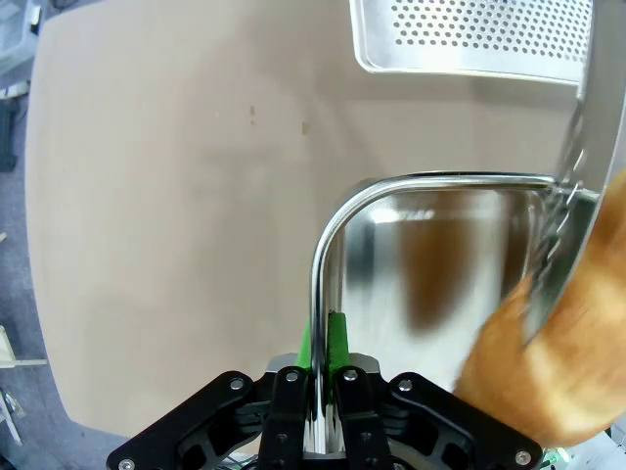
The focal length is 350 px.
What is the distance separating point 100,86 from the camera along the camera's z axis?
0.340 metres

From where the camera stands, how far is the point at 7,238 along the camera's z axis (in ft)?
3.867

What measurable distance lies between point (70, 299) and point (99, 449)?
62.85 inches

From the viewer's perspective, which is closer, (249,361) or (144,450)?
(144,450)

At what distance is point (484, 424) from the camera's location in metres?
0.079

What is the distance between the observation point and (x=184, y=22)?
0.331m

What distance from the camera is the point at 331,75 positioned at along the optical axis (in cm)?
34.3

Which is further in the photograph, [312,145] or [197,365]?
[197,365]

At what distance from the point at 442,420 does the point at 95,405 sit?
50.5 cm

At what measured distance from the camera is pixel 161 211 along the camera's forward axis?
1.192 feet

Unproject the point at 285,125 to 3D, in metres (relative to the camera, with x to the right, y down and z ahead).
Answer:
(-0.028, -0.117, 0.351)

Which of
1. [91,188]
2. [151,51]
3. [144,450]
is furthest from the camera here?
[91,188]

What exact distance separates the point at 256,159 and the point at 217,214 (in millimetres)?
71

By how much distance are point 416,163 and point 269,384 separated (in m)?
0.307

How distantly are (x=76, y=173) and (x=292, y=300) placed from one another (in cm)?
29.9

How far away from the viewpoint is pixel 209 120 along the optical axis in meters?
0.350

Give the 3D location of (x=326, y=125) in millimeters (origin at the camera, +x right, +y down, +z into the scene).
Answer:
(14, -117, 352)

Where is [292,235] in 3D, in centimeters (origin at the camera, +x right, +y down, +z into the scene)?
(-2.1, -0.5, 36.8)

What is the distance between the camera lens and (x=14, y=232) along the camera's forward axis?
1.177 m

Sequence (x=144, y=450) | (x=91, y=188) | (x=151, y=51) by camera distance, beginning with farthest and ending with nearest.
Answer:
(x=91, y=188), (x=151, y=51), (x=144, y=450)

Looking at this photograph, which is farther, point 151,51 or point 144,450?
point 151,51

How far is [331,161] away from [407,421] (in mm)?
296

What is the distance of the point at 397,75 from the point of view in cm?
34.3
